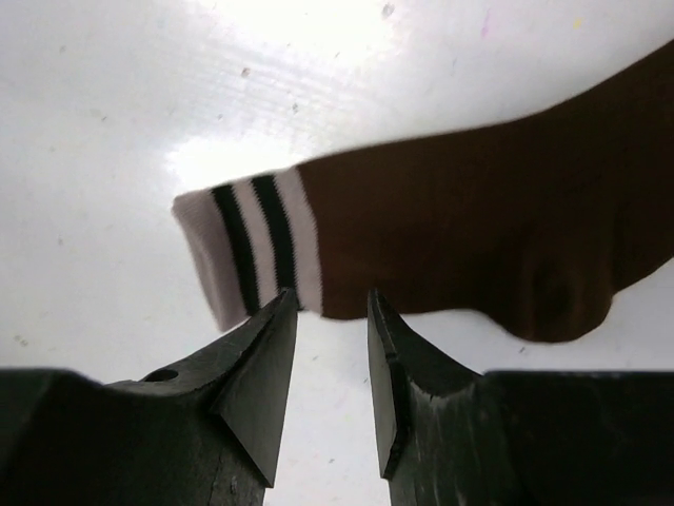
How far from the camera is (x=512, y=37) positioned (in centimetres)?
15.2

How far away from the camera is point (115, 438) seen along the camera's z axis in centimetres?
4.2

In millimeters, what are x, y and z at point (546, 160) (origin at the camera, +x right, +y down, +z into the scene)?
(79, -36, 163)

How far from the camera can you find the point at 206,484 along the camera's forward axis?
66 millimetres

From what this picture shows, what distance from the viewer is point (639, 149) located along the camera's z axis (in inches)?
6.11

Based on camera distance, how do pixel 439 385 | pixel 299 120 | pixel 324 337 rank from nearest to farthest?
pixel 439 385
pixel 299 120
pixel 324 337

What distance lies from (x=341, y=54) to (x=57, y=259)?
19.0 cm

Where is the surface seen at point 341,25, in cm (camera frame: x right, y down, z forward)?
(-0.2, -8.8, 16.1)

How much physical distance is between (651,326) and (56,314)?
31.1cm

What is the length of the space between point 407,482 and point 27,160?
23.8 cm

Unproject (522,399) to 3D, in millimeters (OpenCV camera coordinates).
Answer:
(14, 12, 32)

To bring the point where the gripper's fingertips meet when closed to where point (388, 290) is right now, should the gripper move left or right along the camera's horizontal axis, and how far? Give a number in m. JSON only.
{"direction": "right", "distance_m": 0.025}

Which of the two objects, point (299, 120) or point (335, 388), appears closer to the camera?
point (299, 120)

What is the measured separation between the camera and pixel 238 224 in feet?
0.650

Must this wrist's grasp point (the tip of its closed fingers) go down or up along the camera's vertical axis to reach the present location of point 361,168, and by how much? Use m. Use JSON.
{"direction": "up", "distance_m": 0.054}

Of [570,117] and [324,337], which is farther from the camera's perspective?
[324,337]

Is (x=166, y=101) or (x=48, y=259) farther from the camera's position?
(x=48, y=259)

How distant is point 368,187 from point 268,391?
103 mm

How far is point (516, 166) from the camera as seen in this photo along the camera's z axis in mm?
165

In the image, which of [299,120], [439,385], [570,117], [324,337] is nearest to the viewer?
[439,385]

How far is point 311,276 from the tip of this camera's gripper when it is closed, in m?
0.054

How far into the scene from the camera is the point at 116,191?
205 millimetres

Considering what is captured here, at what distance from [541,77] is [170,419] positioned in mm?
166

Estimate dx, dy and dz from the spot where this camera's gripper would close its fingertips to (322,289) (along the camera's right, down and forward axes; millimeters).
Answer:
(-6, 0, 52)

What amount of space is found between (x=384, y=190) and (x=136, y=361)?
180mm

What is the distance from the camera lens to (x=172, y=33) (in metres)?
0.174

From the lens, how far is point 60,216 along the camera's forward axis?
0.713ft
